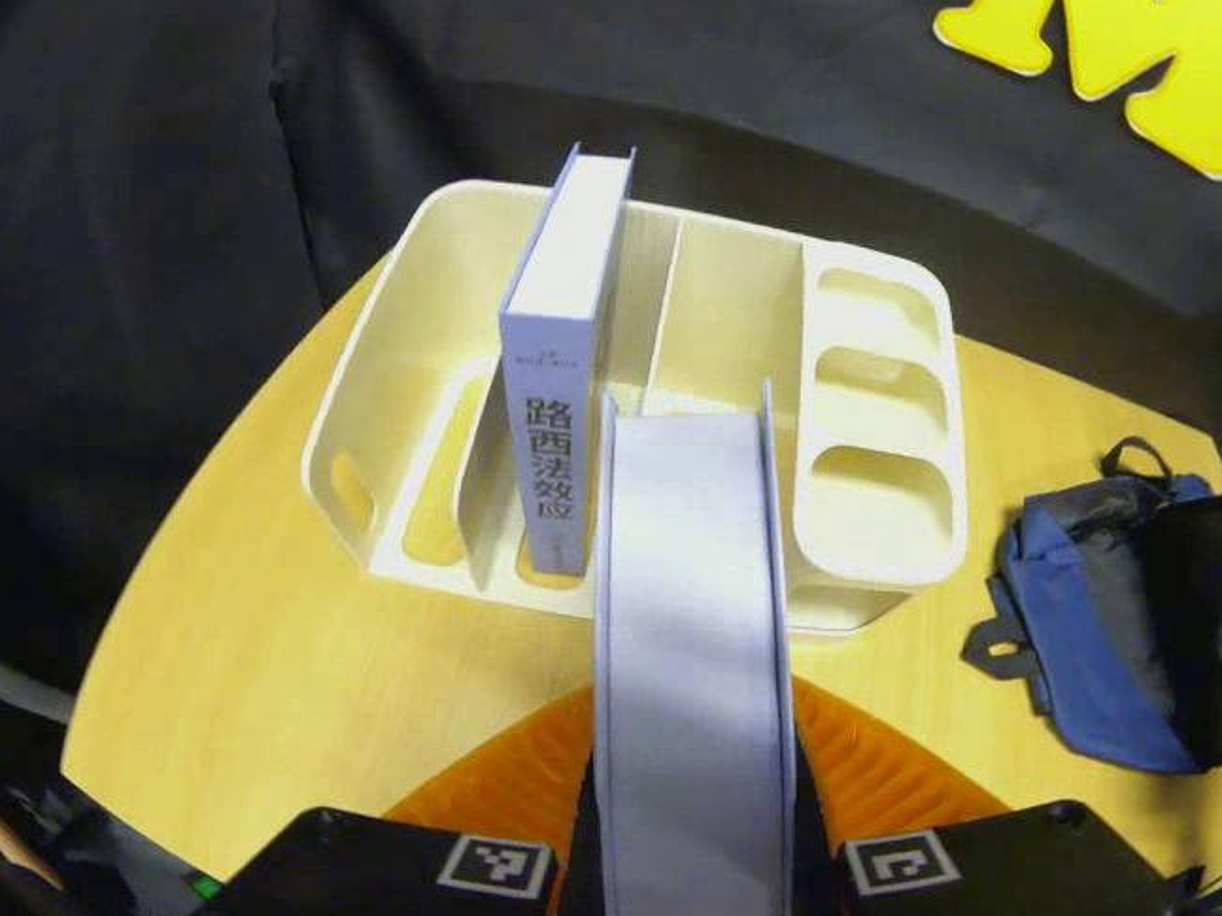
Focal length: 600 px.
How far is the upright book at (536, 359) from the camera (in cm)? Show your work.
Actual span ≈ 3.6 cm
Edge pixels: (501, 355), (595, 367)
Apparent span = sqrt((595 - 501)^2 + (367 - 355)^2) = 95 px
Depth = focal length * actual span / apparent span = 600 * 3.6 / 95 = 22.7 cm
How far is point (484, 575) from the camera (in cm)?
34.6
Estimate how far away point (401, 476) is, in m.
0.376
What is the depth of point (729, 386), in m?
0.476
